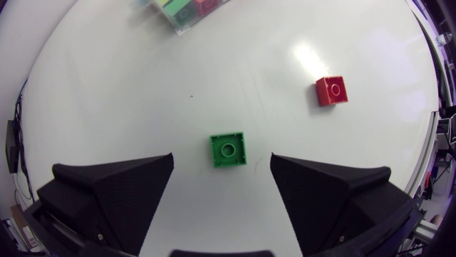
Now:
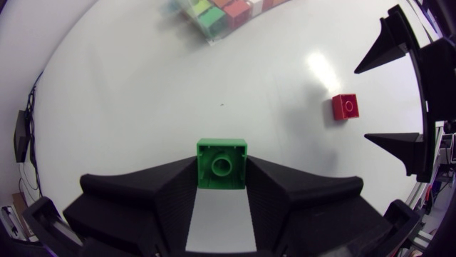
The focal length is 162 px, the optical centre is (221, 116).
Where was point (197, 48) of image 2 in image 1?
[165, 39]
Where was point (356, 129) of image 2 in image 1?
[346, 115]
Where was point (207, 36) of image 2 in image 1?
[175, 25]
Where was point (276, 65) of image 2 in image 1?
[250, 50]
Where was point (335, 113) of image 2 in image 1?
[321, 99]
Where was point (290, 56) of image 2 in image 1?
[265, 39]
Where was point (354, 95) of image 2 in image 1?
[341, 77]
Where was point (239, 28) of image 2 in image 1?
[209, 15]
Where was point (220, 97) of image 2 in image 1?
[189, 88]
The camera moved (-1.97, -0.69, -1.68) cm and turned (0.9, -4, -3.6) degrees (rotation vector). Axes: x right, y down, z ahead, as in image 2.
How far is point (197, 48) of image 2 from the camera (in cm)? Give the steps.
In image 1: (165, 39)
Lens distortion: too large to triangulate
Estimated depth ≈ 20.7 cm
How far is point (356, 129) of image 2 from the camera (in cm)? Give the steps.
In image 1: (346, 115)
Lens distortion: too large to triangulate
Estimated depth ≈ 17.2 cm
